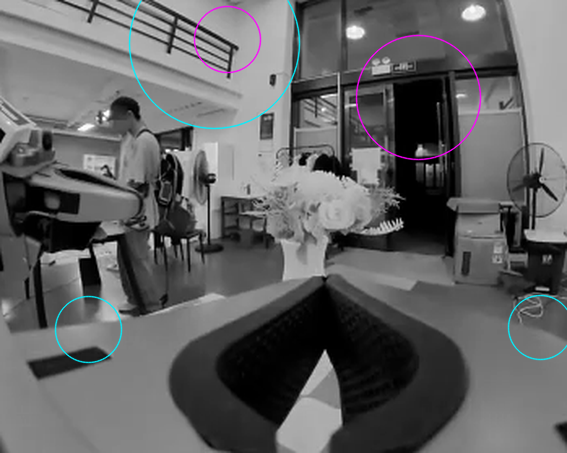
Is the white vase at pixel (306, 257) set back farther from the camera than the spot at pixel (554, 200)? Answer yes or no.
no
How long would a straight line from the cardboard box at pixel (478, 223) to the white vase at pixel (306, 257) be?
Approximately 2.62 m.
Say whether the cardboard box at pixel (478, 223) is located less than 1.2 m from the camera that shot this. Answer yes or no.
no
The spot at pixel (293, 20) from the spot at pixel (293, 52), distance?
It's about 0.63 m.
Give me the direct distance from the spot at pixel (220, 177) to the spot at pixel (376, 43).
It comes to 3.27 m.
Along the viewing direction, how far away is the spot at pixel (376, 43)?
2.72 m.
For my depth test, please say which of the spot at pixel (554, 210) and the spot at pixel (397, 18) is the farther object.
I'd go with the spot at pixel (397, 18).
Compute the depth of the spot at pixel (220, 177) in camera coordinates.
Around 4.05 m.
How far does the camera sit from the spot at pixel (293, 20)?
The depth is 3.29 m.
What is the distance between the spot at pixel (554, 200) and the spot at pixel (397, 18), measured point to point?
The distance is about 3.19 m.
